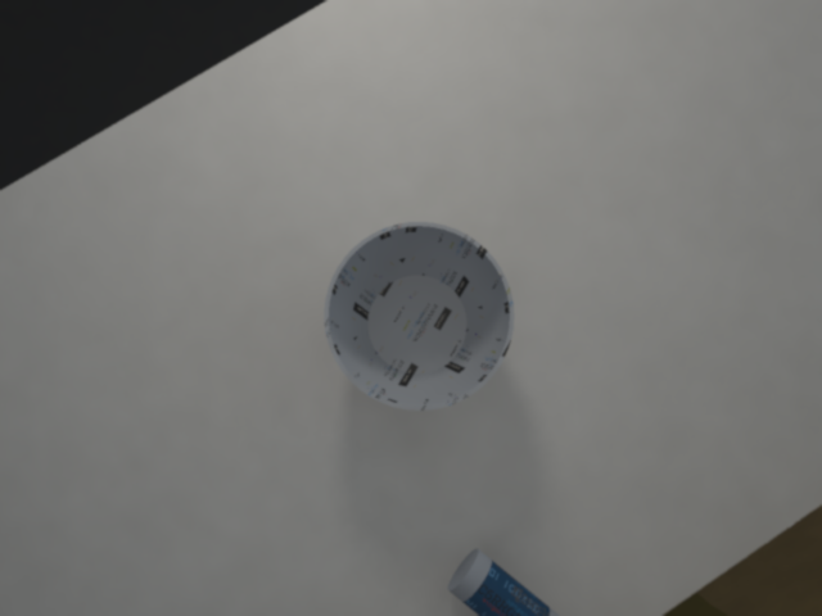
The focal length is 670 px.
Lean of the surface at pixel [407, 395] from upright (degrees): 18°
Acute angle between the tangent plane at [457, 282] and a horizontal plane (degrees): 58°
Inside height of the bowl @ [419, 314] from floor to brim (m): 0.078 metres
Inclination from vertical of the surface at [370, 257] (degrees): 17°
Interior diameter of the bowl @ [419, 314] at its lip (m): 0.153 metres
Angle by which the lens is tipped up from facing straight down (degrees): 7°
